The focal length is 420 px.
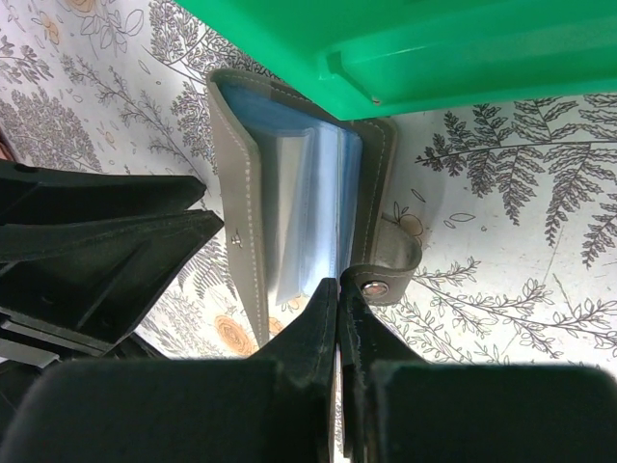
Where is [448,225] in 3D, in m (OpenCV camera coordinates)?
(0.052, -0.002, 0.152)

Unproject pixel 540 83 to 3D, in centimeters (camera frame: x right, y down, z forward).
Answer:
(4.8, -3.1, 8.3)

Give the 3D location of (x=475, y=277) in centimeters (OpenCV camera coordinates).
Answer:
(6.4, 1.8, 15.6)

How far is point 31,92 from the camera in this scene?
0.32m

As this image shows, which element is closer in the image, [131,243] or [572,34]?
[572,34]

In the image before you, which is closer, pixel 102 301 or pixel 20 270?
pixel 20 270

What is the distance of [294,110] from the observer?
0.15 m

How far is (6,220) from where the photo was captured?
0.20 meters

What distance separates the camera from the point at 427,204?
0.15 meters

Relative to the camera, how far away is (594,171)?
0.371ft

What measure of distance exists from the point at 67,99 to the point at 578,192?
307mm

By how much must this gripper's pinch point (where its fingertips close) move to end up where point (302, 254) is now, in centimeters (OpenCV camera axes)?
(-1.4, -1.1, 1.6)

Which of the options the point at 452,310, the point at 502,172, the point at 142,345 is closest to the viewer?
the point at 502,172

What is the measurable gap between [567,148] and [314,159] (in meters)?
0.08

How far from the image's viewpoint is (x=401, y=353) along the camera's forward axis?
0.267 ft

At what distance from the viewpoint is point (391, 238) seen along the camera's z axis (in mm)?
166

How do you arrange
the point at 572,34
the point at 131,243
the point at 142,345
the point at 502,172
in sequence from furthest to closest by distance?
the point at 142,345
the point at 131,243
the point at 502,172
the point at 572,34

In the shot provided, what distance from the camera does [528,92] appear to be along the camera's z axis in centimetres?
8.6

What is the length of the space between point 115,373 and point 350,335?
0.209ft

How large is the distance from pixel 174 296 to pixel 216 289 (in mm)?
69

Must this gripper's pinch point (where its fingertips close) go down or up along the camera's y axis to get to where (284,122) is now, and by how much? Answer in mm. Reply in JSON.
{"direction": "up", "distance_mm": 58}

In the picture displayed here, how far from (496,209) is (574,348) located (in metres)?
0.06

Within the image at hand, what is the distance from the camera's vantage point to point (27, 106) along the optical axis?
33.6cm

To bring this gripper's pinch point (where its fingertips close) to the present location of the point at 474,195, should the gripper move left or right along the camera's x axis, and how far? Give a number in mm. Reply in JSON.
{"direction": "right", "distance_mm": 46}

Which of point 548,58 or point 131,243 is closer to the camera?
point 548,58

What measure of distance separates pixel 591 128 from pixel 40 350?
22.7 cm

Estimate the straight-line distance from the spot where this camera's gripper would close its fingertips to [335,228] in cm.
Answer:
2.2
